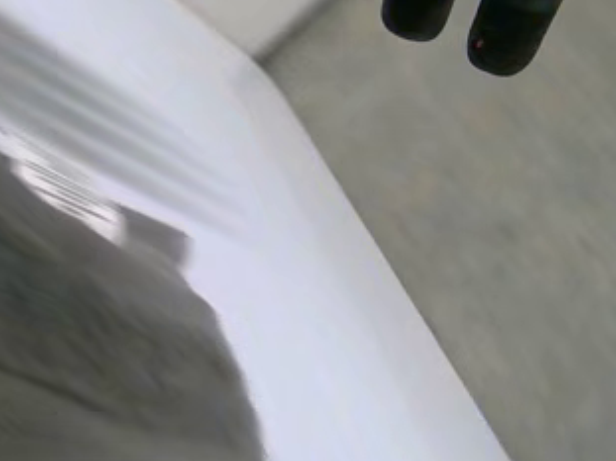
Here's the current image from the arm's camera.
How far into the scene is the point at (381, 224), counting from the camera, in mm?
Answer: 770 mm
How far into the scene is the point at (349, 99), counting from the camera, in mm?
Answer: 844 mm
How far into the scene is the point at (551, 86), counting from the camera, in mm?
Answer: 728 mm
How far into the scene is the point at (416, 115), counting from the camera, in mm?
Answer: 792 mm
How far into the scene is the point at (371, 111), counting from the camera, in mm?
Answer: 822 mm
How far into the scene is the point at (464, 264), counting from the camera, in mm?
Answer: 713 mm
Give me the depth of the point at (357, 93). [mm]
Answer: 840 mm
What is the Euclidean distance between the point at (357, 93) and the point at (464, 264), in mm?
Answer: 230 mm
